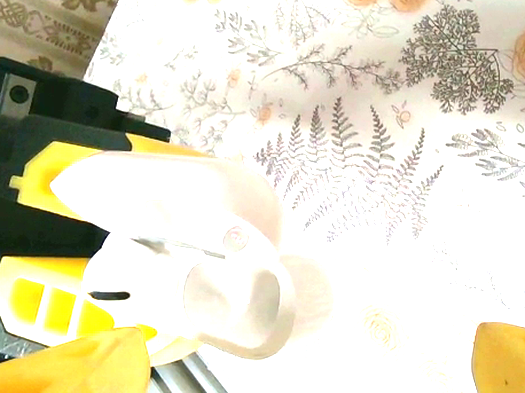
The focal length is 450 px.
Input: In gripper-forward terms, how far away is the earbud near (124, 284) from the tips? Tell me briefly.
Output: The axial distance from the jaws to the earbud near (124, 284) is 1.0 cm.
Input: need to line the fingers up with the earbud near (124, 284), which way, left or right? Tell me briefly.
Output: From the hand's current position, the earbud near (124, 284) is to the left.
